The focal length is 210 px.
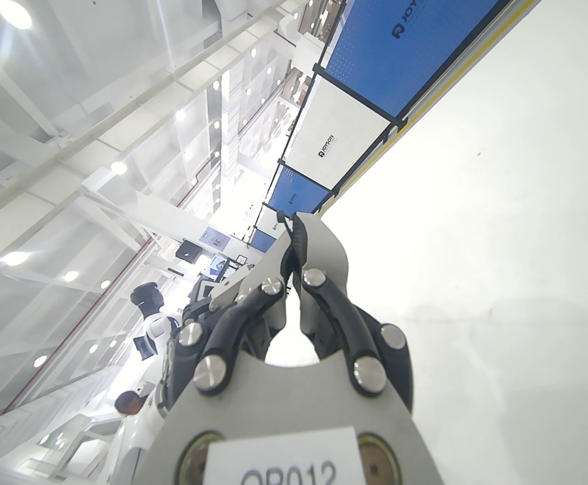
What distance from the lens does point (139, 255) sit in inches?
171.54

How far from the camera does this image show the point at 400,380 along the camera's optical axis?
6.3 cm

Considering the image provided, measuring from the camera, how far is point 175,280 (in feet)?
15.918

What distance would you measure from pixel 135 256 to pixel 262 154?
3.827 meters

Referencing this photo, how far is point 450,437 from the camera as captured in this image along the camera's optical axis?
0.134m

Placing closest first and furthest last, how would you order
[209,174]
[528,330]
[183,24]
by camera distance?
[528,330] → [183,24] → [209,174]

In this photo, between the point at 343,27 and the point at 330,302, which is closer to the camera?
the point at 330,302

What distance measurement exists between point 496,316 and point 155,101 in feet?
14.439

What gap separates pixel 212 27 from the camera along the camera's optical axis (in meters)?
3.756

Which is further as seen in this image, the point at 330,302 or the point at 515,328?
the point at 515,328

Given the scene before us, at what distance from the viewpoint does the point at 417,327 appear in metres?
0.194

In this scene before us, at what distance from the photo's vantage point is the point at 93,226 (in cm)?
342.3

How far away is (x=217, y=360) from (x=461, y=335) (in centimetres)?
18.0

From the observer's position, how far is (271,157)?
5762 millimetres

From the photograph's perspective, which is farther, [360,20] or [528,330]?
[360,20]

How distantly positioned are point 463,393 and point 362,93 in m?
1.816

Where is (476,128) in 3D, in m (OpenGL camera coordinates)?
(0.206, 0.120, -0.249)

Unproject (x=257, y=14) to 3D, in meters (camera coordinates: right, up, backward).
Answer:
(-1.005, 4.306, -4.146)

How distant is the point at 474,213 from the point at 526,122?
0.317 ft

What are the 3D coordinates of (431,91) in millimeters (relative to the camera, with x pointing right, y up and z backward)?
(871, 960, -1440)

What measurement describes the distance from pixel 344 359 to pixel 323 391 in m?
0.011

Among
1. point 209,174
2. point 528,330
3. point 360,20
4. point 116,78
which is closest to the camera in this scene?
point 528,330

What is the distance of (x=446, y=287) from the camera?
18.8 cm
